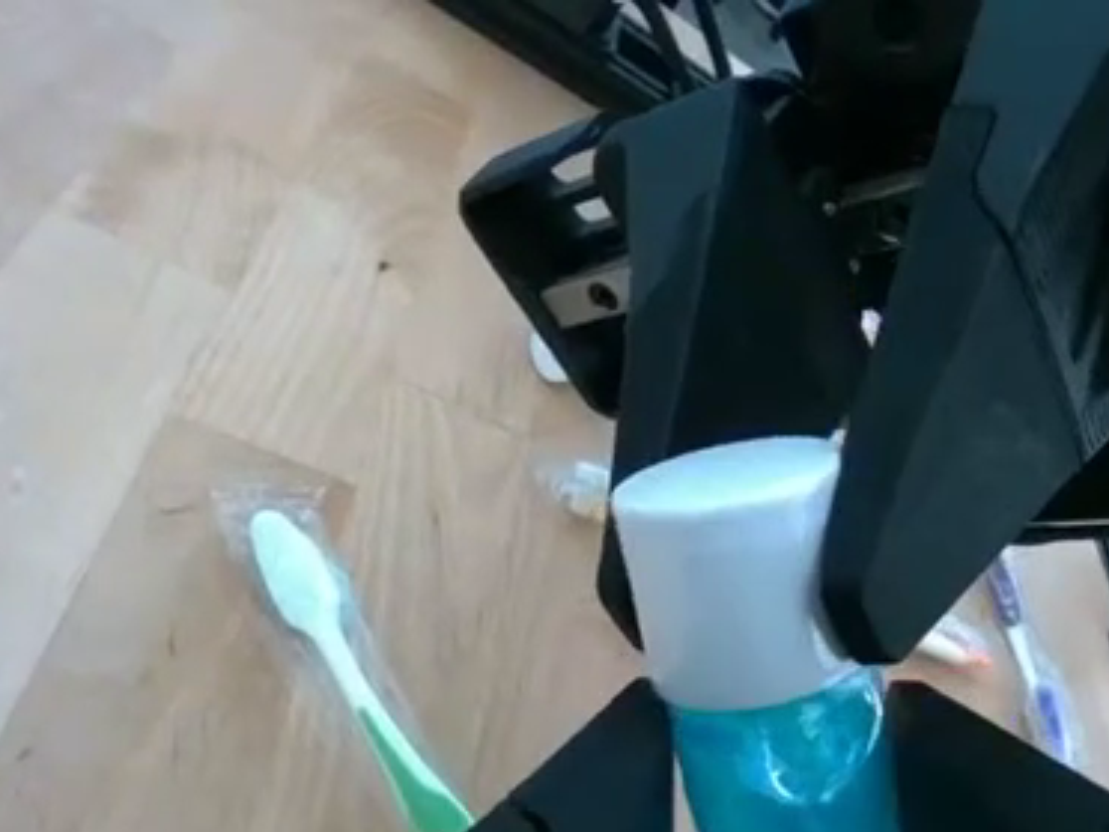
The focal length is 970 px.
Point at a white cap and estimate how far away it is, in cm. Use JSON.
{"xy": [719, 511], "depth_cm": 8.4}
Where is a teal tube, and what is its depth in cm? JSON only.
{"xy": [785, 764], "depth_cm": 8.8}
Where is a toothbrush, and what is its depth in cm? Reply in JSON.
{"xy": [296, 571], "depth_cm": 21.9}
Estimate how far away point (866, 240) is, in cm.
14.9
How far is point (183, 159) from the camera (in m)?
0.286
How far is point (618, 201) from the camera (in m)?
0.134
